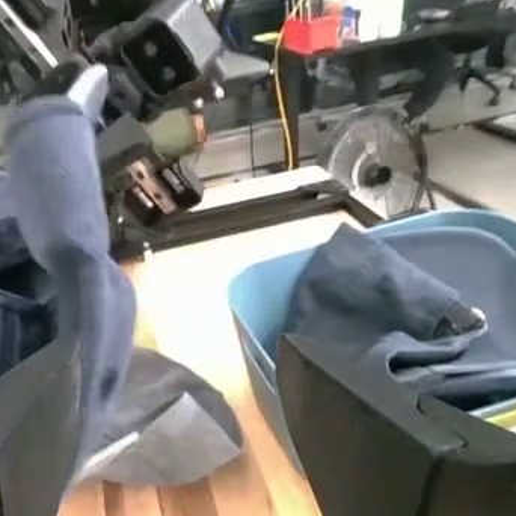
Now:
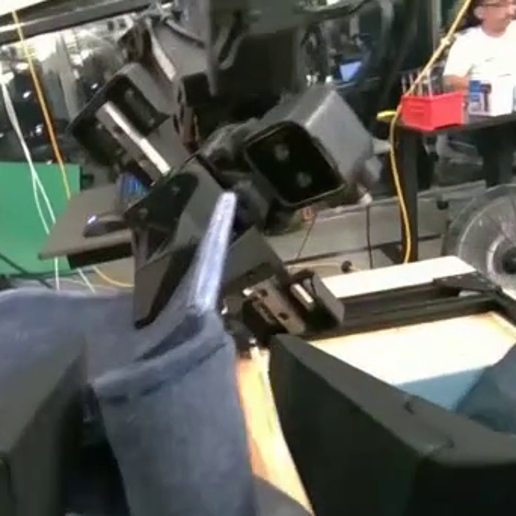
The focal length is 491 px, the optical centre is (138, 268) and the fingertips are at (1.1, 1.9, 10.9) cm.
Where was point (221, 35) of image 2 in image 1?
out of view
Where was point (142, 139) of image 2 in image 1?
[31, 32]
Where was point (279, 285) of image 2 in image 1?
[153, 170]
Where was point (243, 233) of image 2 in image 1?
[119, 116]
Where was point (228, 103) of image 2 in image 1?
[108, 14]
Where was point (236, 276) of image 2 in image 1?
[113, 155]
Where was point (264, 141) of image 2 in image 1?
[137, 38]
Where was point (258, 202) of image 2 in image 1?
[133, 93]
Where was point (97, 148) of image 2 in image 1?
out of view
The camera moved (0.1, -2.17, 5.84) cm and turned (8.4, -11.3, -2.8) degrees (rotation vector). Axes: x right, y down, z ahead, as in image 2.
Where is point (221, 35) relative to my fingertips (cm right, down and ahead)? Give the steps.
Same point in image 1: out of view, so can't triangulate
Depth by eye ≈ 28.6 cm
Right of the camera = (x − centre x) × depth ÷ focal length = (221 − 138) × 28.6 ÷ 491 = 4.8 cm
Down from the camera = (y − centre y) × depth ÷ focal length = (35 − 268) × 28.6 ÷ 491 = -13.6 cm
Offset = (right, down, depth) − fingertips = (4.8, -13.6, 28.6) − (1.1, 1.9, 10.9) = (3.7, -15.5, 17.7) cm
Would closing now pinch that exact spot? no
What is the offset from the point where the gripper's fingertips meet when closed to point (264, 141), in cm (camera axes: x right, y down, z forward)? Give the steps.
Same point in image 1: (137, 38)
Lens distortion: small
Corrected for the turn = (137, 38) rotated by (-8.4, 11.3, 2.8) degrees = (242, 120)
Shift in x = 242 − 264 = -22 px
Pixels from centre = 242 − 138 = 104 px
Depth = (focal length × move right − pixels from centre × move ahead) ÷ shift = (491 × 0.1 − 104 × 5.84) ÷ (-22) = (49.1 − 607.36) ÷ (-22) = -558.26 ÷ (-22) = 25.4 cm
Right of the camera = (x − centre x) × depth ÷ focal length = (264 − 138) × 25.4 ÷ 491 = 6.5 cm
Down from the camera = (y − centre y) × depth ÷ focal length = (141 − 268) × 25.4 ÷ 491 = -6.6 cm
Offset = (right, down, depth) − fingertips = (6.5, -6.6, 25.4) − (1.1, 1.9, 10.9) = (5.4, -8.5, 14.5) cm
Would closing now pinch that exact spot? no
